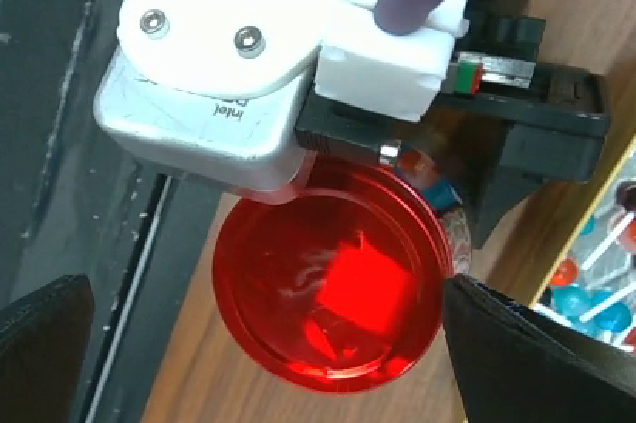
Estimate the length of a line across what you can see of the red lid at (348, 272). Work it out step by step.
Actual span ≈ 6.2 cm
Endpoints: (235, 337), (437, 221)
Apparent span = sqrt((437 - 235)^2 + (337 - 221)^2) = 233 px
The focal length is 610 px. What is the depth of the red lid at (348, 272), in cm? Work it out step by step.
Distance from the camera = focal length * actual span / apparent span = 610 * 6.2 / 233 = 16.2 cm
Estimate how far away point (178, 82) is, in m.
0.11
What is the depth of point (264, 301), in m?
0.17
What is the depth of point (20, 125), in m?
0.32
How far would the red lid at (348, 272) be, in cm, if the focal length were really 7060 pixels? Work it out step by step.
Distance from the camera = focal length * actual span / apparent span = 7060 * 6.2 / 233 = 187.9 cm
